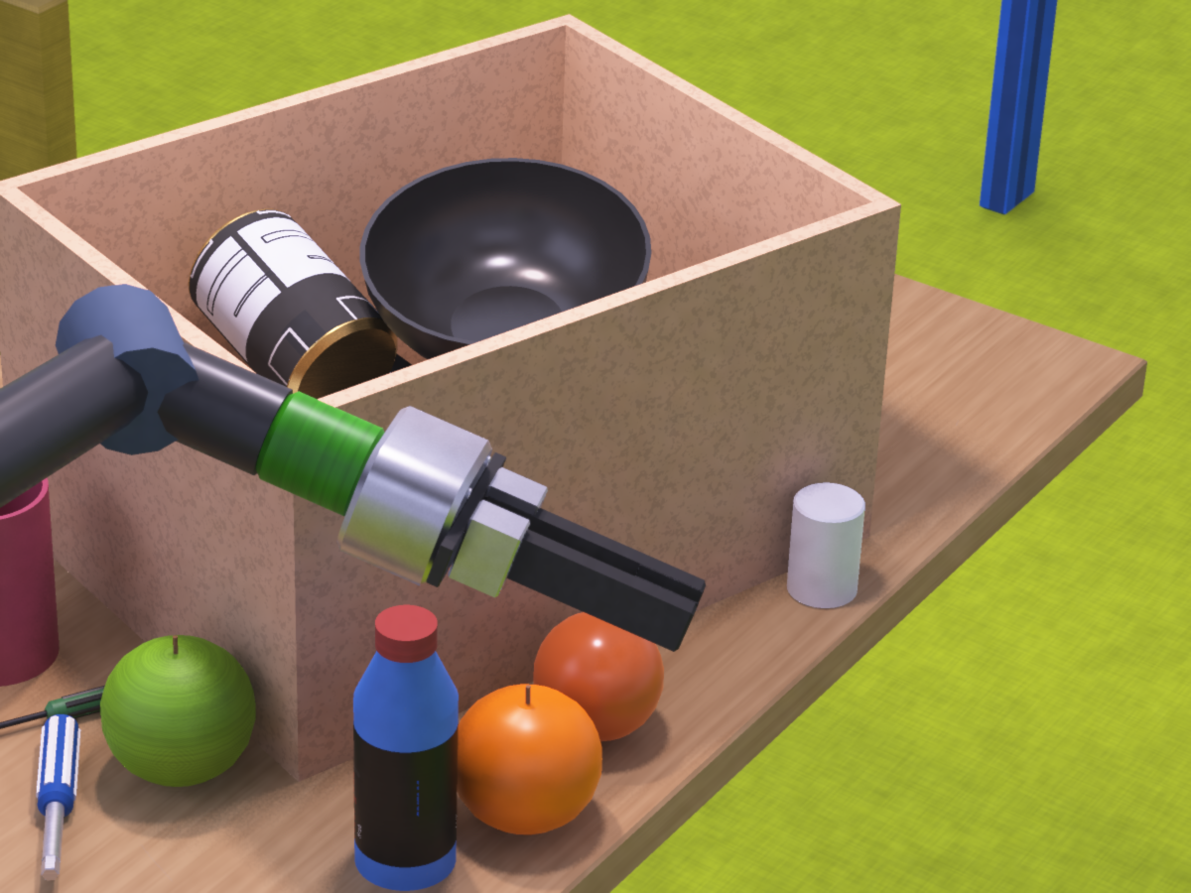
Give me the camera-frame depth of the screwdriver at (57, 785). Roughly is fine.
Maybe 164 centimetres.

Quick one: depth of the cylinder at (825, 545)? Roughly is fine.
Roughly 180 centimetres.

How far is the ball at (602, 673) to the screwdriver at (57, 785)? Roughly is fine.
Estimated: 28 centimetres.

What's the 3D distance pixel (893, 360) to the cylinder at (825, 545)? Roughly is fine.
29 centimetres or so.

